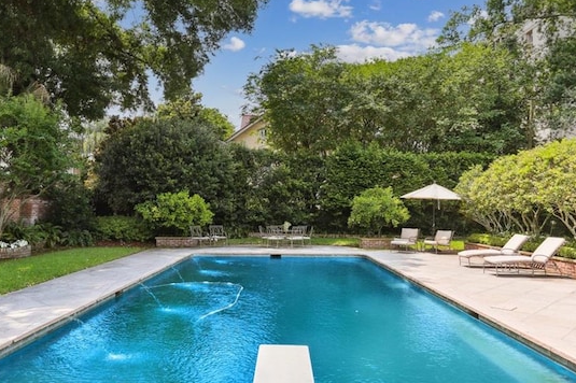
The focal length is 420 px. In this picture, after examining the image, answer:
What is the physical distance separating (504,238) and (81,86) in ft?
59.1

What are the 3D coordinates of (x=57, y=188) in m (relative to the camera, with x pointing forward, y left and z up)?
(16.37, 9.09, 0.10)

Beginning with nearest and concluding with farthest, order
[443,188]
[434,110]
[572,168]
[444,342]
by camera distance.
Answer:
1. [444,342]
2. [572,168]
3. [443,188]
4. [434,110]

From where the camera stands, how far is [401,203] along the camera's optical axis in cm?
1815

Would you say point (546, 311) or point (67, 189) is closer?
point (546, 311)

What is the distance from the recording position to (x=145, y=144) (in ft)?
56.4

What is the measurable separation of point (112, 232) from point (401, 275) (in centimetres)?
1175

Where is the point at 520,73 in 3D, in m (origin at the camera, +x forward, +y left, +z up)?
(23.02, -12.75, 6.46)

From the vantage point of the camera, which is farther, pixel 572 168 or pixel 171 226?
pixel 171 226

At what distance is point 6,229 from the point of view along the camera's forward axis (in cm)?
1298

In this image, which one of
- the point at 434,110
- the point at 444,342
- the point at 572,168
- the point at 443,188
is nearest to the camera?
the point at 444,342

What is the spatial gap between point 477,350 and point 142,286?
7.33 metres

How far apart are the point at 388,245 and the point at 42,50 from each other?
15.4 m

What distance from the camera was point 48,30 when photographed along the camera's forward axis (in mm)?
14348

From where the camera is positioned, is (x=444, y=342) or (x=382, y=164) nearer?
(x=444, y=342)

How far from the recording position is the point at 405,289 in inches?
404

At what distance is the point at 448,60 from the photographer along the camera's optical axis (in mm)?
22249

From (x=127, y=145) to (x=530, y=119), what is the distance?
20325 mm

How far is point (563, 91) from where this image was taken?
2100cm

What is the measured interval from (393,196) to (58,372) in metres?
16.1

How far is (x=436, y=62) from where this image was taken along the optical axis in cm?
2152

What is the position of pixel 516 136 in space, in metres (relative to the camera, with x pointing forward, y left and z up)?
(21.46, -11.70, 2.83)

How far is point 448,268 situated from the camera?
12.4 meters
